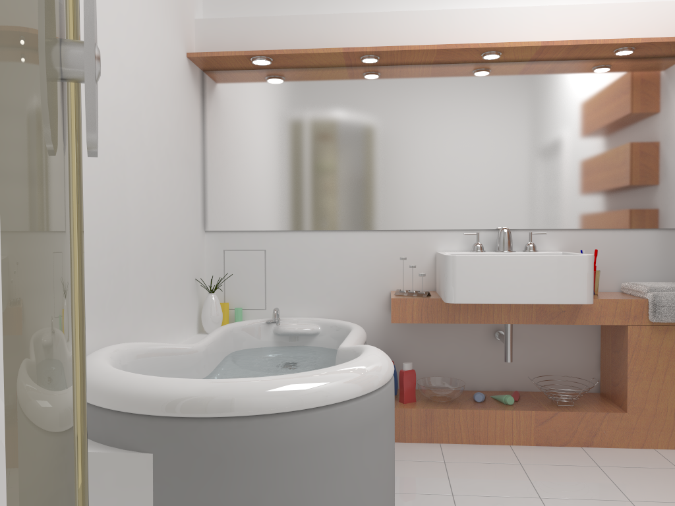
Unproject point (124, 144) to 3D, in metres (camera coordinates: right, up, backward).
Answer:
(-0.83, 0.42, -2.28)

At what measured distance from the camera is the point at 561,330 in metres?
3.12

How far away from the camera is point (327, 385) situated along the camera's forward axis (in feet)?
4.95

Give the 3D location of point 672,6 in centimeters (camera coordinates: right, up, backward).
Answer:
(166, 122, -289)

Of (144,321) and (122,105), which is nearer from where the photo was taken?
(122,105)

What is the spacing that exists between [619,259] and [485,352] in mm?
857

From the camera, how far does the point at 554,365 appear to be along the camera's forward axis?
3132 mm

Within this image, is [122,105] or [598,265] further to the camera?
[598,265]

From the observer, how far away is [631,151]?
120 inches

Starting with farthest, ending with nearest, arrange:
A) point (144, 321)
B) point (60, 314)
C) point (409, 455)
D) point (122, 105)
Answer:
point (409, 455) > point (144, 321) > point (122, 105) > point (60, 314)

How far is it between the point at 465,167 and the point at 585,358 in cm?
120

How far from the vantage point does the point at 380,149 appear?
3.17 metres

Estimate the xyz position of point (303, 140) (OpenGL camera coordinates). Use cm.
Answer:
(-19, 62, -320)

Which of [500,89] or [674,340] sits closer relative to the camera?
[674,340]

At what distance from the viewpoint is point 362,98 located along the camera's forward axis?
3.17 m

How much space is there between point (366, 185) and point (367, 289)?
0.57 metres

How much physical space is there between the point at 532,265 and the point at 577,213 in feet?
2.27

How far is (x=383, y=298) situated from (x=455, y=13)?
153 centimetres

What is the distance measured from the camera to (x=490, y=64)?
3.10m

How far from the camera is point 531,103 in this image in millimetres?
3092

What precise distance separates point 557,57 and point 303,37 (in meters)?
1.32

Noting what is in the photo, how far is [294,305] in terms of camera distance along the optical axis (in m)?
3.24

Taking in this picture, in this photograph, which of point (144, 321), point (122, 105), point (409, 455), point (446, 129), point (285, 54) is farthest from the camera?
point (446, 129)
